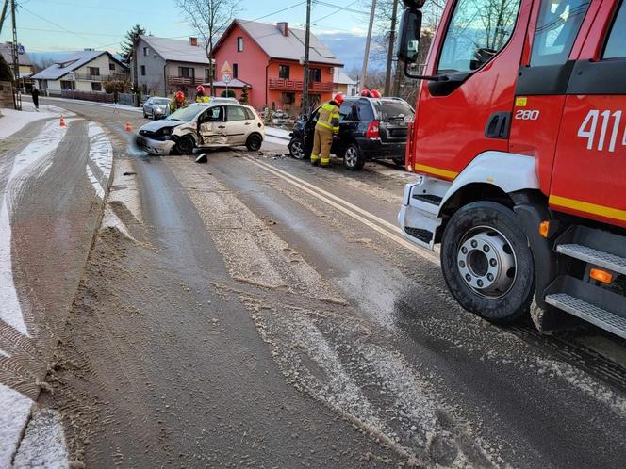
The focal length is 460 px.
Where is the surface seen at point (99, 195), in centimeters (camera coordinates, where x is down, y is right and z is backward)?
(-65, -355, -769)

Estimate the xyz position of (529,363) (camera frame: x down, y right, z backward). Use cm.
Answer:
(89, 149, -318)

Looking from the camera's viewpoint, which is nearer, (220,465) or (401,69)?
(220,465)

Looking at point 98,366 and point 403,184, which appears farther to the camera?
point 403,184

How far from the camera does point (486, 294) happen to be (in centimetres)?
369

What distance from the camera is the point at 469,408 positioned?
8.86 ft

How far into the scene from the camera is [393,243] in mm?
5871

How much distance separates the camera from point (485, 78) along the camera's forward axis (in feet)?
11.7

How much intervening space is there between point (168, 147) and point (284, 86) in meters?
37.0

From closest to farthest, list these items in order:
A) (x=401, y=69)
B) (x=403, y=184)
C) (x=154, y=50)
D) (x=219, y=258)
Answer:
(x=219, y=258) < (x=403, y=184) < (x=401, y=69) < (x=154, y=50)

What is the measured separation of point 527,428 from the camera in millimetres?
2541

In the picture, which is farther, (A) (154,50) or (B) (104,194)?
(A) (154,50)

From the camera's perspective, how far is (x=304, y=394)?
2.79 meters

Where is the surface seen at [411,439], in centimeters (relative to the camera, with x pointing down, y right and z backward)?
(108, 52, -243)

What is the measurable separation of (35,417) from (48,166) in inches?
359

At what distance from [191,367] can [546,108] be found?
2.92 m

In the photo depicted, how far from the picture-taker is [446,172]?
4098 millimetres

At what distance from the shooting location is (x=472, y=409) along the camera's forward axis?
2.69 m

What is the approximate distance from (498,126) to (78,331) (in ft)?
11.4

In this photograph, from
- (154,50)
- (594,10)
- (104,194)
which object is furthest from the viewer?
(154,50)

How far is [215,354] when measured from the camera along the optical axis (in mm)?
3209

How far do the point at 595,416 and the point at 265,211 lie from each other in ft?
17.9

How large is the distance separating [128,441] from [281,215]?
4982 mm
